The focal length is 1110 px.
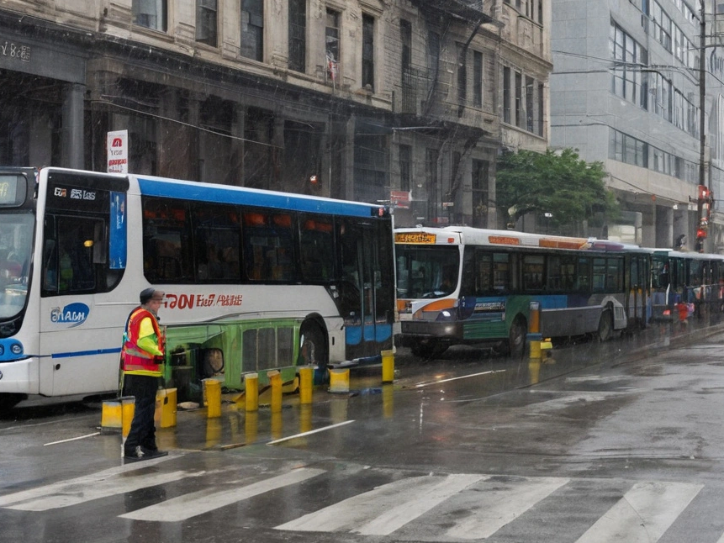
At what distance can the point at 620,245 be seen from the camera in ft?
108

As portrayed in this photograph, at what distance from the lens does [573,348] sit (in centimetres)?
2804

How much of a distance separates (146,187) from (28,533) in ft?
27.3

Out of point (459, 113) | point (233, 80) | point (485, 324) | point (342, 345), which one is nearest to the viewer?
point (342, 345)

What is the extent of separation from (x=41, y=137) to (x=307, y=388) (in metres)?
12.4

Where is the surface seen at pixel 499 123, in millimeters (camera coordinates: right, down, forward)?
(5582, -6007, 44656)

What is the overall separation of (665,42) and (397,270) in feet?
176

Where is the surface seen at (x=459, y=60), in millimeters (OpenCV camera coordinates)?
(3637, -7853, 41146)

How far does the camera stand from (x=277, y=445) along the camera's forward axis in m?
11.9

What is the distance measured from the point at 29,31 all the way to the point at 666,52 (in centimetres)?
5664

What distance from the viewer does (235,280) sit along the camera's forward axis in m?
17.1

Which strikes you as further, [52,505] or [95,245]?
[95,245]

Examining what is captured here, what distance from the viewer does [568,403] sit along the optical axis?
1545 centimetres

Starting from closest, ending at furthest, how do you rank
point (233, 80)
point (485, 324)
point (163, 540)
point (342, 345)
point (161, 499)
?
point (163, 540) → point (161, 499) → point (342, 345) → point (485, 324) → point (233, 80)

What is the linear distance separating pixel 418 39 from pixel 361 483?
100ft

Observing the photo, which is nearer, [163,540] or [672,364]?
[163,540]

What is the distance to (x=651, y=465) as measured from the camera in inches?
410

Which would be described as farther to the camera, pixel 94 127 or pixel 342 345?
pixel 94 127

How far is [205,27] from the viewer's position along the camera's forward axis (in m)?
28.2

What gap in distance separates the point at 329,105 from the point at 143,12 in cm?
808

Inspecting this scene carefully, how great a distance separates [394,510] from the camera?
27.5 ft

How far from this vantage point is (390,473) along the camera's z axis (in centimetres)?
1008

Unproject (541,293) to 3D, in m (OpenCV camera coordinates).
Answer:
(4.40, 0.55, 27.09)
